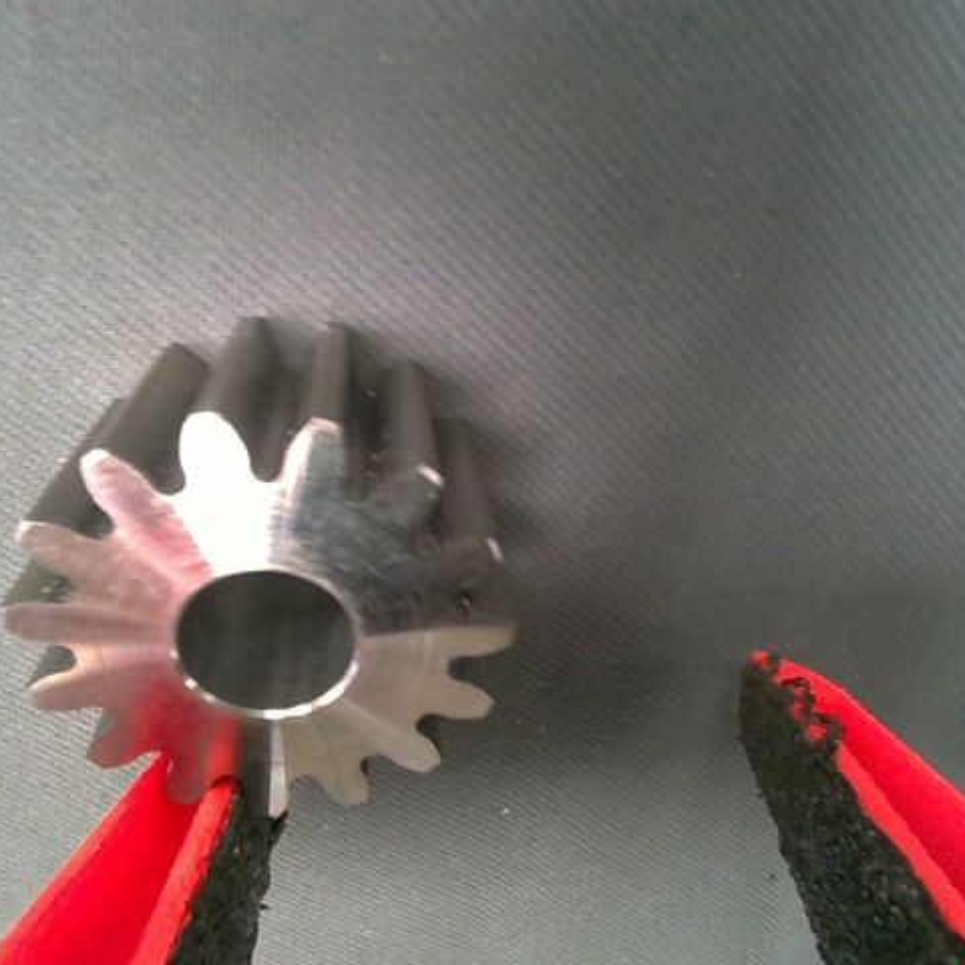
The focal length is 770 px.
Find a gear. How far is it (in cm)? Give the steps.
Location: (228, 664)
Edges: (91, 744), (468, 442)
Size in the image = √((468 − 91)² + (744 − 442)²) = 483 px
Real size ≈ 4.6 cm
Depth = focal length × real size ÷ size in the image = 770 × 4.6 ÷ 483 = 7.3 cm
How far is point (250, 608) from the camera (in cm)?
7.4
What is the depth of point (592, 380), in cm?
8.5
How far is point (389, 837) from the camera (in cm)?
11.5
